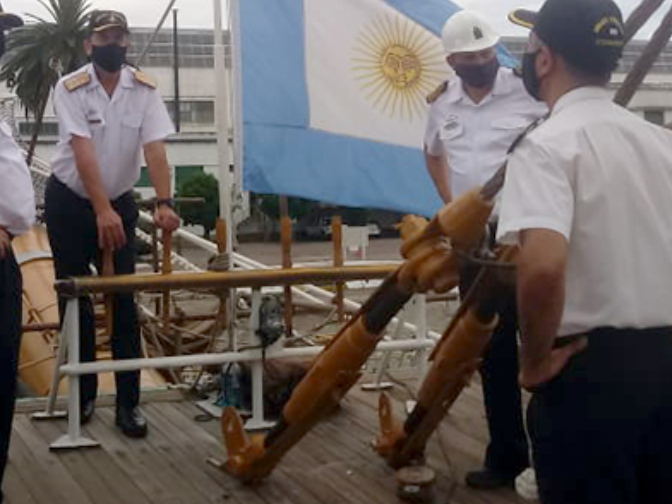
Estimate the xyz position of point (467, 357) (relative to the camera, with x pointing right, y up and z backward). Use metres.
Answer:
(0.36, -0.29, -2.93)

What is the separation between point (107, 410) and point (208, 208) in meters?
27.3

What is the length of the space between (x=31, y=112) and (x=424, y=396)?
37250 millimetres

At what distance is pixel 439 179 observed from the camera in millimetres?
4477

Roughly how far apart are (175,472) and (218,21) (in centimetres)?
228

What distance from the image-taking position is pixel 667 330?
2055mm

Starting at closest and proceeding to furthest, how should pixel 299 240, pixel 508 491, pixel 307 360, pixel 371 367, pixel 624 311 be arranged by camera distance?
pixel 624 311
pixel 508 491
pixel 307 360
pixel 371 367
pixel 299 240

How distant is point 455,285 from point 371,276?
164 centimetres

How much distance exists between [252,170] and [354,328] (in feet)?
6.65

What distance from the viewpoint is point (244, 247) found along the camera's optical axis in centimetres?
3587

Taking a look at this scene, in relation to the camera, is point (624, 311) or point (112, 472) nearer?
point (624, 311)

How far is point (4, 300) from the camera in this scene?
324 centimetres

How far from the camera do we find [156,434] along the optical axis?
4.60 m

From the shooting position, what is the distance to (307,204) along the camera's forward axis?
38273mm

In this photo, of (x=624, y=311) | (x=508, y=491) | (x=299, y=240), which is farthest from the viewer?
(x=299, y=240)

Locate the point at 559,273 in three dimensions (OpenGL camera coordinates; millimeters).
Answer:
(398, -38, -1888)

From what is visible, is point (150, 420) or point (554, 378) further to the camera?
point (150, 420)

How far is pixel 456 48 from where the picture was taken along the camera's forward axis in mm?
3989

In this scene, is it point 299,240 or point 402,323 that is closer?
point 402,323

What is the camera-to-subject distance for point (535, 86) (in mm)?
2225

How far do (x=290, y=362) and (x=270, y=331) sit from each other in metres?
0.35

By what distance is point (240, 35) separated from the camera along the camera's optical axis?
5.20 metres

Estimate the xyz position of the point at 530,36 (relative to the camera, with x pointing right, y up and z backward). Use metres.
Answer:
(0.42, 0.46, -2.25)
